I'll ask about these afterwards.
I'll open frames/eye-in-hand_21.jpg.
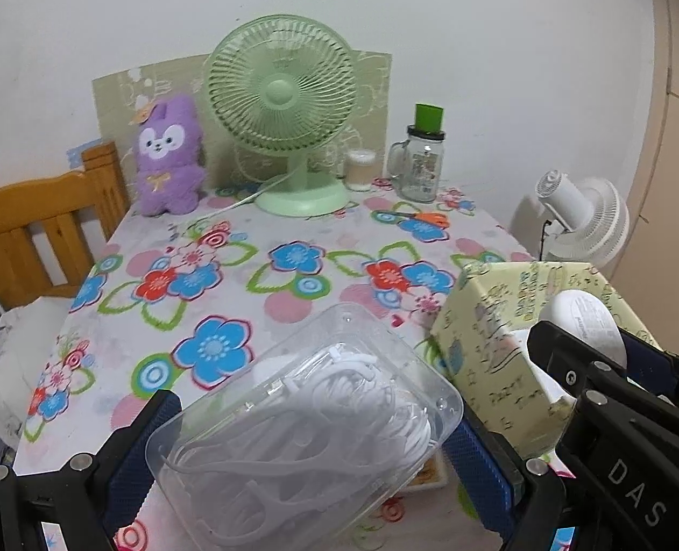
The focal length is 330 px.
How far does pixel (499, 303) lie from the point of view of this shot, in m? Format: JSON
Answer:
{"value_m": 0.300}
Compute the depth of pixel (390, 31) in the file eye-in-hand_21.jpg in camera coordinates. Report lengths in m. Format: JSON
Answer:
{"value_m": 0.533}
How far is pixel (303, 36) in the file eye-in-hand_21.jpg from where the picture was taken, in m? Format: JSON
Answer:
{"value_m": 0.348}
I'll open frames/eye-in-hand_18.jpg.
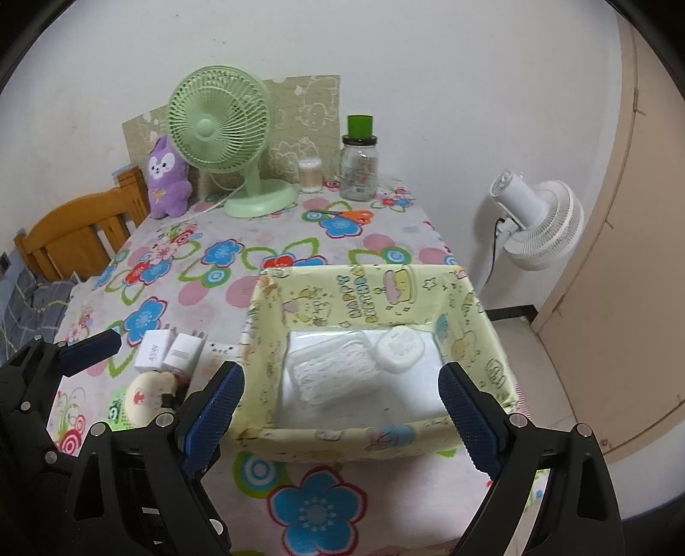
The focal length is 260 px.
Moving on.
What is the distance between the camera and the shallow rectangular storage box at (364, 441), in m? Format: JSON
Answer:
{"value_m": 0.133}
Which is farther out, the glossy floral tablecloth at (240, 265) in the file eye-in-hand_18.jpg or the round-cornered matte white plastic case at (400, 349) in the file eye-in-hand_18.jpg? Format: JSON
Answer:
{"value": "glossy floral tablecloth"}
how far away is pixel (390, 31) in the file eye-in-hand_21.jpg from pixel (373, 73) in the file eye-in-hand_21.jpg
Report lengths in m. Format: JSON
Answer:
{"value_m": 0.104}
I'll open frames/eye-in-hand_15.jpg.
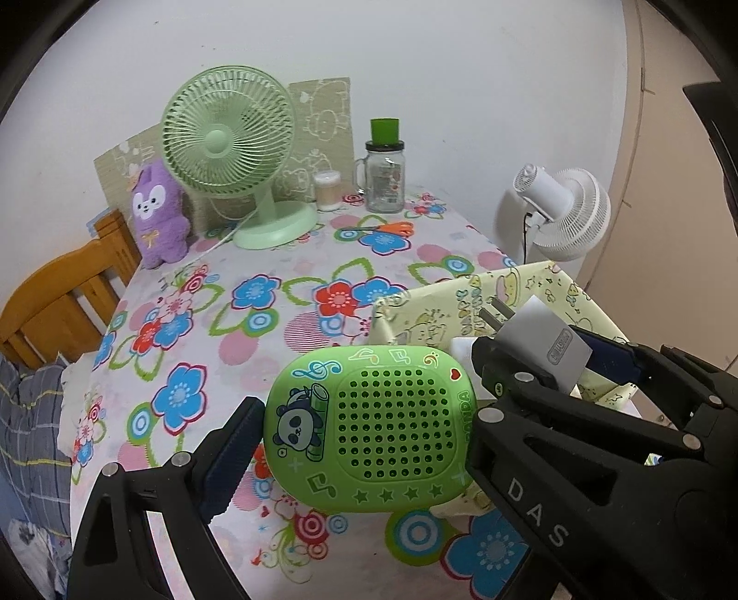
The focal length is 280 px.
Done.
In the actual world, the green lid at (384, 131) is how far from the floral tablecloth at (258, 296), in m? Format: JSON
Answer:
{"value_m": 0.354}
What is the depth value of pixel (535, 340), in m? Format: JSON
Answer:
{"value_m": 0.114}
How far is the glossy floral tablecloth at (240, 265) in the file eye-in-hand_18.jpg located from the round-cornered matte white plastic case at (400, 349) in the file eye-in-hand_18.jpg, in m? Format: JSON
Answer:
{"value_m": 0.283}
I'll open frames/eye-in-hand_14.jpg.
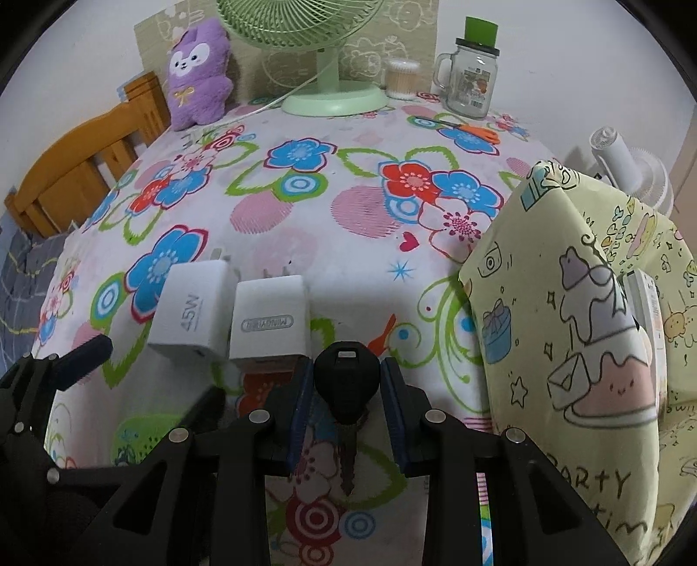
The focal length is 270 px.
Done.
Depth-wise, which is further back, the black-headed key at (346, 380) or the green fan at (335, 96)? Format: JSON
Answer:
{"value": "green fan"}
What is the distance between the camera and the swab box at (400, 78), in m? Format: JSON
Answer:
{"value_m": 0.337}
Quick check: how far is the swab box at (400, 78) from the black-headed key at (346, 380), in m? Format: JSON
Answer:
{"value_m": 0.477}
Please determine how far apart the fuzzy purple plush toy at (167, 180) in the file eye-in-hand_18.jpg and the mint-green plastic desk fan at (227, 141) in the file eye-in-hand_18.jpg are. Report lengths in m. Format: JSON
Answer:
{"value_m": 0.256}
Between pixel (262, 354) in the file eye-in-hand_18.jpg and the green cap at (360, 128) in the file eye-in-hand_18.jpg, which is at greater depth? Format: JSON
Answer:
{"value": "green cap at (360, 128) in the file eye-in-hand_18.jpg"}
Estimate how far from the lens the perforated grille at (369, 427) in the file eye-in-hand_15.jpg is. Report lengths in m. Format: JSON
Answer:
{"value_m": 0.108}
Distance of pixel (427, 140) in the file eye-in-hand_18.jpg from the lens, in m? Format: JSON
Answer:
{"value_m": 0.584}
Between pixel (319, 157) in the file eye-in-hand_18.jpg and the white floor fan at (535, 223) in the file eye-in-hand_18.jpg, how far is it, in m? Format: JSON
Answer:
{"value_m": 0.595}
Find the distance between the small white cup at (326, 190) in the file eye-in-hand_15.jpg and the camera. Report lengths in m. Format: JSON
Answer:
{"value_m": 0.526}
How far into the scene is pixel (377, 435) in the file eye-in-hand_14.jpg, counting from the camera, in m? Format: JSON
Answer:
{"value_m": 0.121}
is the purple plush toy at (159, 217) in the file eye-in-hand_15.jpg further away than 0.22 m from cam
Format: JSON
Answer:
{"value": true}
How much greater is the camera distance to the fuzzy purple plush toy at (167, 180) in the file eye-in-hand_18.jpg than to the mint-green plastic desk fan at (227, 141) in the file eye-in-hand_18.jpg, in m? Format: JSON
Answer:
{"value_m": 0.126}
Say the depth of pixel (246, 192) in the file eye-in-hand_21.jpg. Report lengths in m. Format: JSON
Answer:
{"value_m": 0.623}
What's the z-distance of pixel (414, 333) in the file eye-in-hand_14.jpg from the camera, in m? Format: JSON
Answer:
{"value_m": 0.149}
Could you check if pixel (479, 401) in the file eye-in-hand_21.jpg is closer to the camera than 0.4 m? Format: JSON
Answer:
{"value": true}
